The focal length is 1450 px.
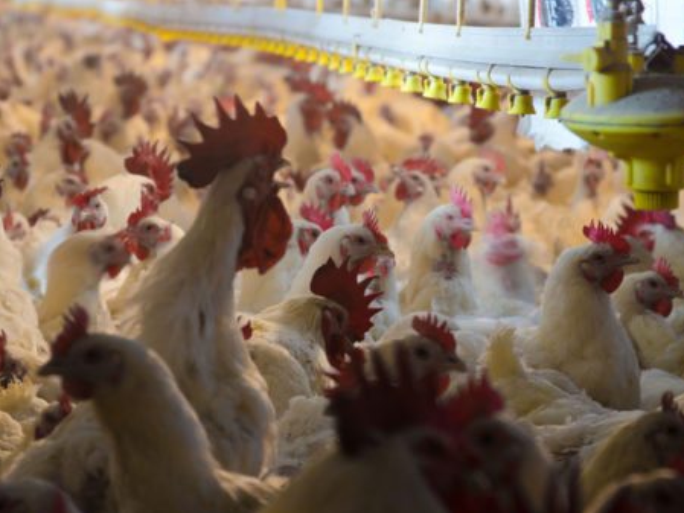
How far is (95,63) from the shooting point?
12.6 metres

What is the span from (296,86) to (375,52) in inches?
192

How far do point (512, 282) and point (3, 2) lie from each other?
31.8m

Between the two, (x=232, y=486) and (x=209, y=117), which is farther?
(x=209, y=117)

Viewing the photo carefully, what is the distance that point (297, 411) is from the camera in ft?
11.3

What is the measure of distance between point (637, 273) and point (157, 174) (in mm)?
1788

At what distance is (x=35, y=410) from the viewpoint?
3.58m

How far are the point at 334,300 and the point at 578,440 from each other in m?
0.90

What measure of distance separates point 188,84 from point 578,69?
935 centimetres

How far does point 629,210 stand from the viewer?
19.3 ft

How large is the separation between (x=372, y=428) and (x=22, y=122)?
800 centimetres

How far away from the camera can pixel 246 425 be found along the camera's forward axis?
2961 millimetres

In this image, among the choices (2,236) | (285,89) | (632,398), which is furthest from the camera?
(285,89)

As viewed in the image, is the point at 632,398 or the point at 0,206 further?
the point at 0,206

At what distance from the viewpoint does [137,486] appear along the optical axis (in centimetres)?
251

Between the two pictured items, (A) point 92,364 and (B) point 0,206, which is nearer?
(A) point 92,364

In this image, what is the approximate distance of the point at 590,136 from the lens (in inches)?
104

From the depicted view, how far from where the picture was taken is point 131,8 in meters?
14.9

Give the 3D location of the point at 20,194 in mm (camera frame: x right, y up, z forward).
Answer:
(-1533, 298, 6882)

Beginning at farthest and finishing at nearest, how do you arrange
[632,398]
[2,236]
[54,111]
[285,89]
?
[285,89]
[54,111]
[2,236]
[632,398]

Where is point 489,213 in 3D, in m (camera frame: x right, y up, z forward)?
(0.62, 0.18, 6.18)

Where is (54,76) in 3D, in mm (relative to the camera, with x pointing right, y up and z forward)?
(-2455, 1533, 12297)

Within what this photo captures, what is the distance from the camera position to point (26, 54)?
1635cm
